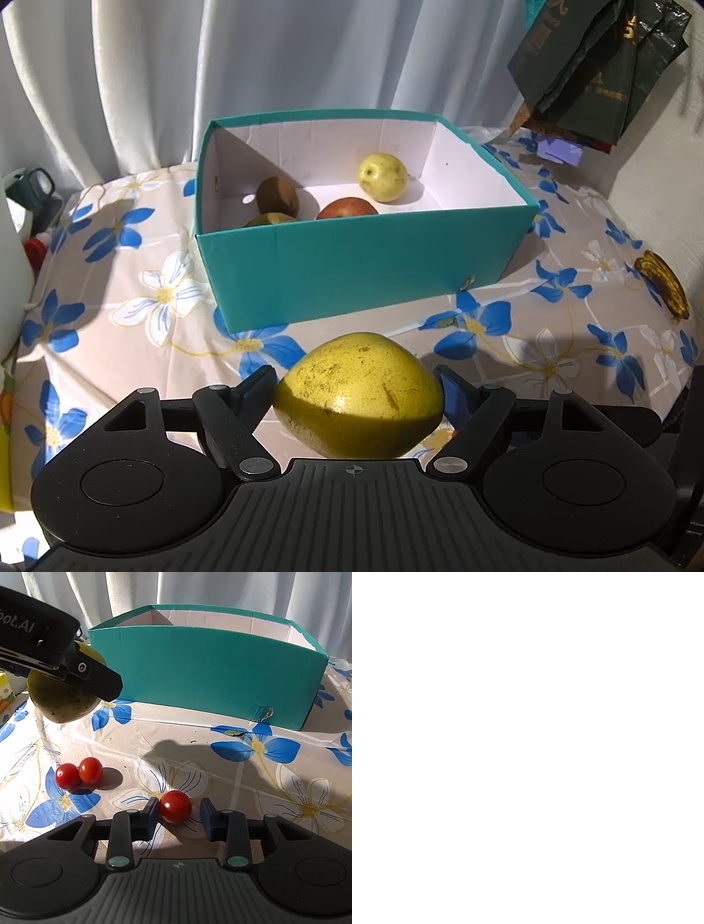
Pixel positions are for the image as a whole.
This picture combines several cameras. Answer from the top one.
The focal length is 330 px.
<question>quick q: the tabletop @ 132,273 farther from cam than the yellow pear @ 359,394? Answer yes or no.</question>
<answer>yes</answer>
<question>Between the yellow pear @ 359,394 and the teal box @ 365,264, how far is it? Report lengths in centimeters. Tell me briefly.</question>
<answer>Roughly 15.0 cm in a straight line.</answer>
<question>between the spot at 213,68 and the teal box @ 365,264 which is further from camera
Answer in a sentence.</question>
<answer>The spot at 213,68 lies farther out.</answer>
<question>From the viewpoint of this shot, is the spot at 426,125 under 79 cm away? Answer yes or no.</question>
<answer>yes</answer>
